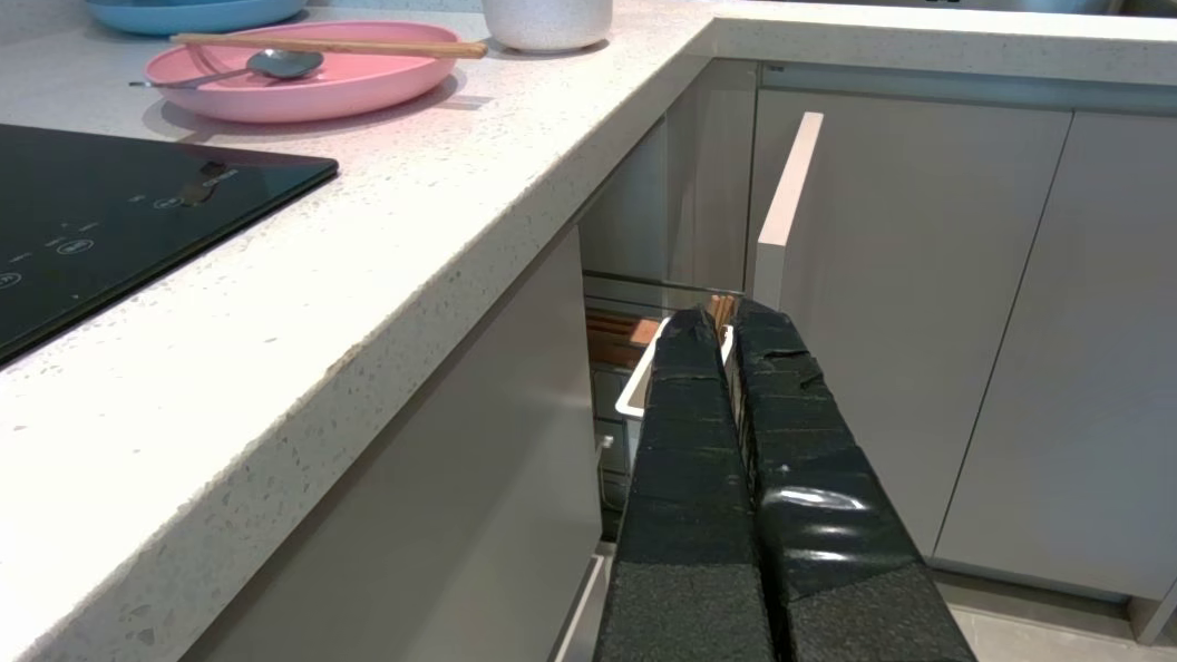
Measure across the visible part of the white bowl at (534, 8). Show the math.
Actual size ≈ 10.3 cm
Edges: (483, 8), (612, 8)
Size in pixels = 612 - 483 = 129 px
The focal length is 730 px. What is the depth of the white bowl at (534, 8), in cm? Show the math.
Depth = focal length × actual size / size in pixels = 730 × 10.3 / 129 = 58.3 cm
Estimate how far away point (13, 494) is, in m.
0.184
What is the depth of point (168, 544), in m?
0.181
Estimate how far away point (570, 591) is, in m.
0.610
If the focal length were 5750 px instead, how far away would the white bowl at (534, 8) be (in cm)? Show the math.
Depth = focal length × actual size / size in pixels = 5750 × 10.3 / 129 = 459.1 cm
